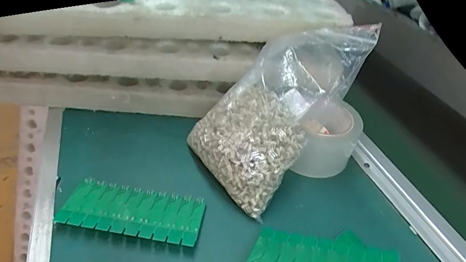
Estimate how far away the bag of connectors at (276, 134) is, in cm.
36.5
